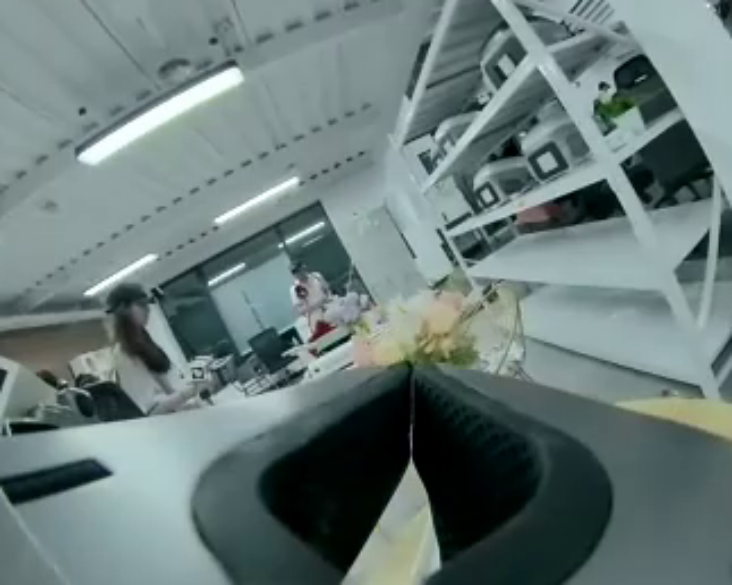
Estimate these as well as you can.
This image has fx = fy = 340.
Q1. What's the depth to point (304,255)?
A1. 5.22 m

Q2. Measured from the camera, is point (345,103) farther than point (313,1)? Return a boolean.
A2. true

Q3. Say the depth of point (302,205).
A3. 5.12 m

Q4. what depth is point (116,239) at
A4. 3.95 m

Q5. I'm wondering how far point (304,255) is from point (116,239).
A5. 2.57 m

